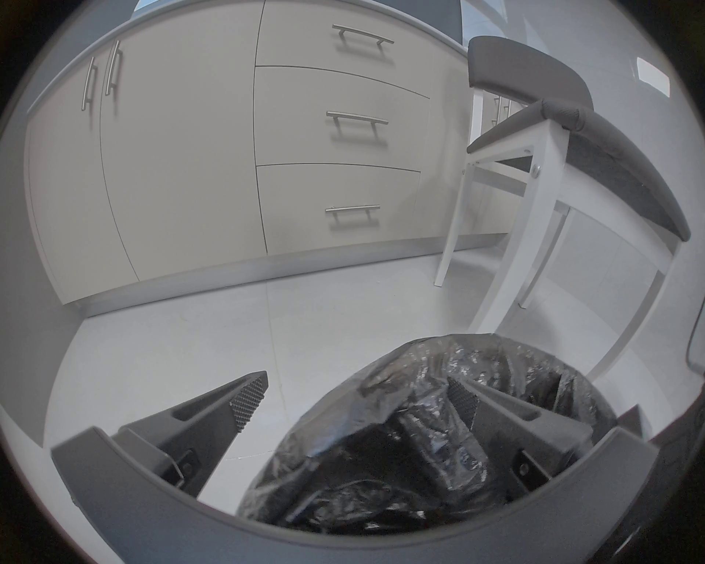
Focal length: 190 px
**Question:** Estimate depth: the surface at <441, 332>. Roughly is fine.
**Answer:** 46 centimeters

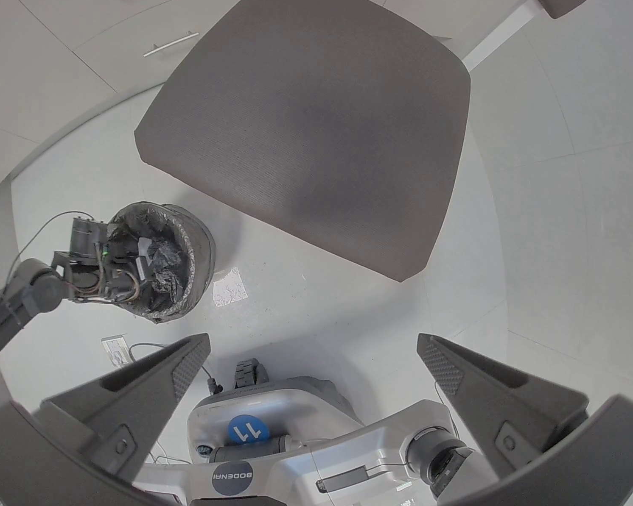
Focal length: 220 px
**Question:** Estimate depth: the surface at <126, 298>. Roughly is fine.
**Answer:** 37 centimeters

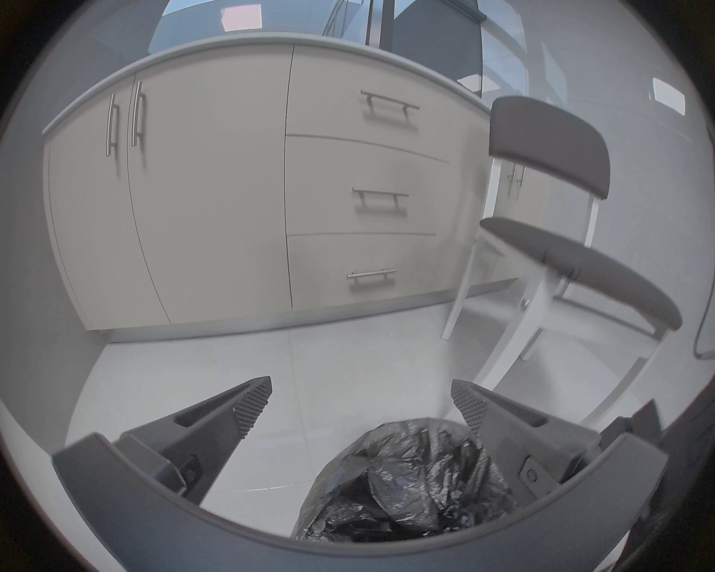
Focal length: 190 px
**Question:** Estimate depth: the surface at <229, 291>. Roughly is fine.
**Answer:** 45 centimeters

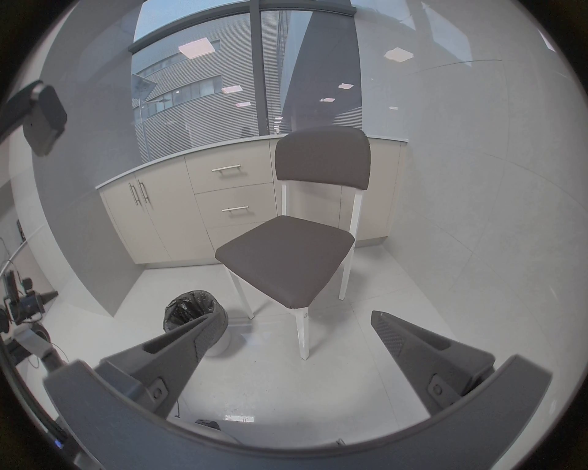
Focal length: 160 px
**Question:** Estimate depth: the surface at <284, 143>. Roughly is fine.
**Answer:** 59 centimeters

